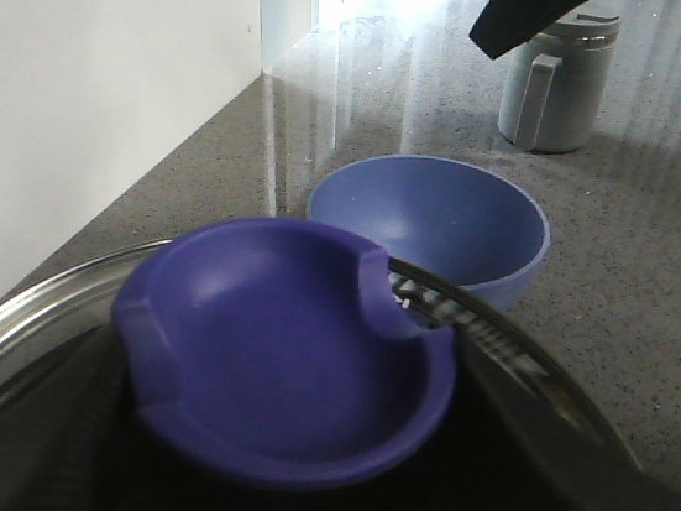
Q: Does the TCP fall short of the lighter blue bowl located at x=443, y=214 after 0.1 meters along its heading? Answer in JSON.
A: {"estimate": true}
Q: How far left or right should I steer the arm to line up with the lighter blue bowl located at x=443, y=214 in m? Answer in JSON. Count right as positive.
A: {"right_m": 0.119}
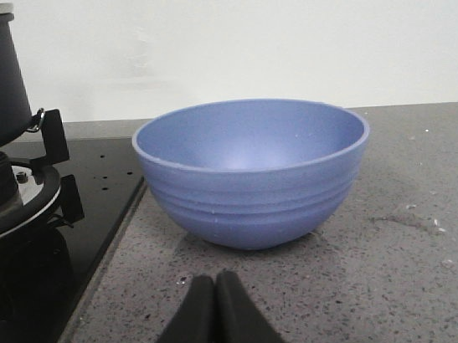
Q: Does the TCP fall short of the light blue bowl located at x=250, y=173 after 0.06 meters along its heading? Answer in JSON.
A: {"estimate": true}
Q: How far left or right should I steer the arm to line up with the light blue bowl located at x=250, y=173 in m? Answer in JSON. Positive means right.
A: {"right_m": 0.017}
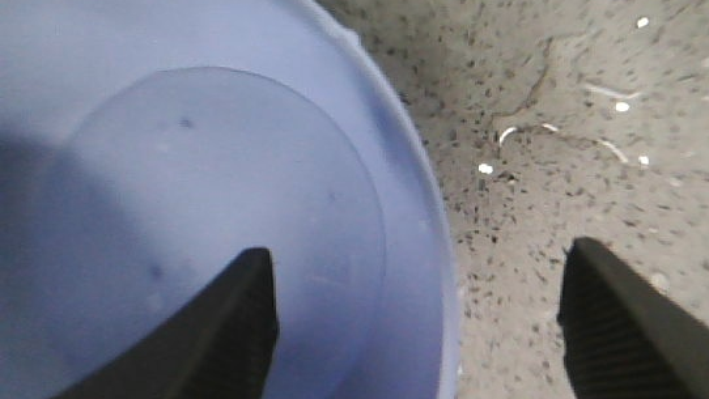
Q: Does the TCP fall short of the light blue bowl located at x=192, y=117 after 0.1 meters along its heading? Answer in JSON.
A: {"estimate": false}
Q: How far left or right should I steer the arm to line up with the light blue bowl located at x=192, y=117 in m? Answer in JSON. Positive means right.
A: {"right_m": -0.069}
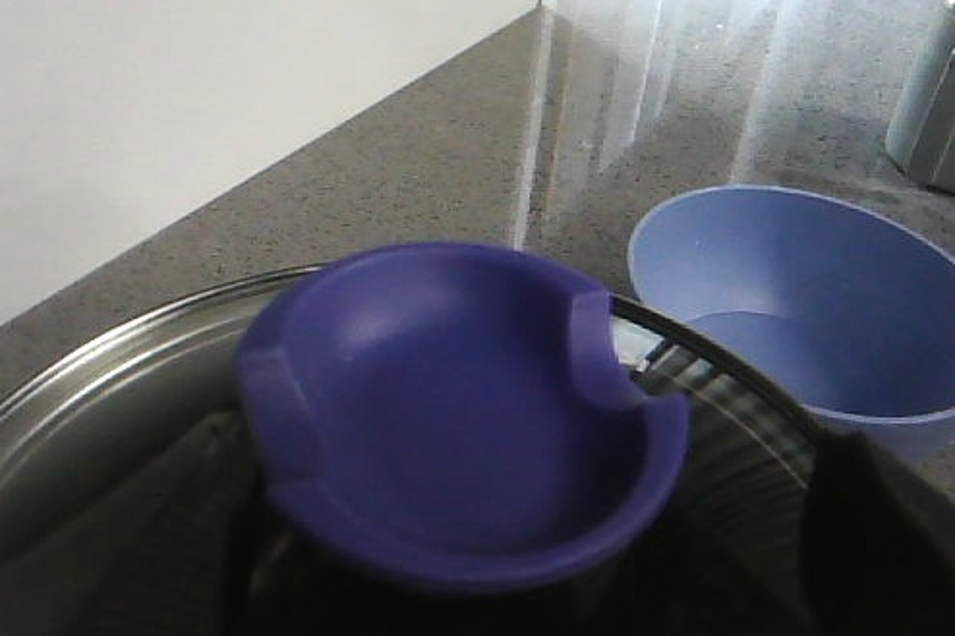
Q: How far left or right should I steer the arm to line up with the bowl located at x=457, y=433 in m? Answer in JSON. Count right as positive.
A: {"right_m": -0.011}
